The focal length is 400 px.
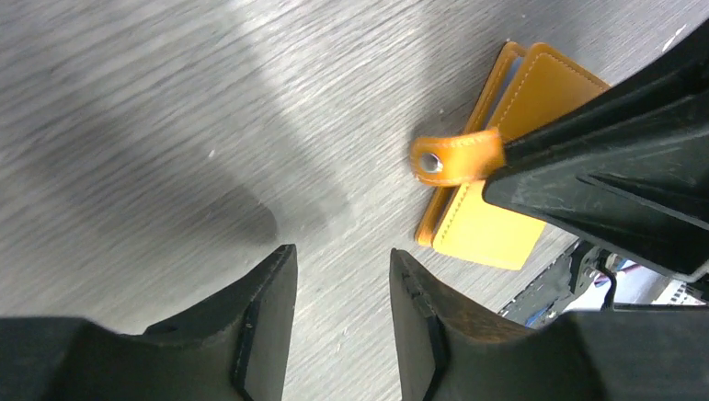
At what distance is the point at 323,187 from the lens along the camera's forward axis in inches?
6.08

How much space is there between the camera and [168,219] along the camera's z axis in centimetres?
12.3

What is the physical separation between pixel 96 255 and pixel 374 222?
0.356ft

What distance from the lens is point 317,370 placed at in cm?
21.1

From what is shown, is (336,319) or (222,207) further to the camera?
(336,319)

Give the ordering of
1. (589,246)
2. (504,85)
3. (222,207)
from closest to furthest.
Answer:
1. (222,207)
2. (504,85)
3. (589,246)

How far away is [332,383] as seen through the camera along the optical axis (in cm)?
22.6

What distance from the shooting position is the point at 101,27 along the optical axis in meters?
0.09

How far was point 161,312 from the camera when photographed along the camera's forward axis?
137mm

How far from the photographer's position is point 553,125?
16.0 centimetres

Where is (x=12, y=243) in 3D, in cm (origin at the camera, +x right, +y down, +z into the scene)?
(-8.9, 1.1, 10.1)

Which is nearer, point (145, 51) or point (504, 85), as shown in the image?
point (145, 51)

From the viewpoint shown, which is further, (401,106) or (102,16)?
(401,106)

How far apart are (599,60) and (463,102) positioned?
115 millimetres

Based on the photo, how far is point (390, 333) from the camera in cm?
23.7

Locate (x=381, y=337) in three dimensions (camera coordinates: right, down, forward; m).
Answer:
(0.016, 0.081, 0.233)

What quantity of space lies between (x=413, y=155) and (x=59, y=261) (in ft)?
0.43

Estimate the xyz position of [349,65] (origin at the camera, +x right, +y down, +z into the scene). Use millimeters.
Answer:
(-2, -46, 136)

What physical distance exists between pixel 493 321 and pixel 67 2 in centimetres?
11.4

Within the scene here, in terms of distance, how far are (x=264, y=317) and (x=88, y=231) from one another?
0.199ft

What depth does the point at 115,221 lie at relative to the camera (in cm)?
11.4

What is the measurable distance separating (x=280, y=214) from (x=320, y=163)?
0.080 ft

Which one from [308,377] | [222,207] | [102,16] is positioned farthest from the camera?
[308,377]
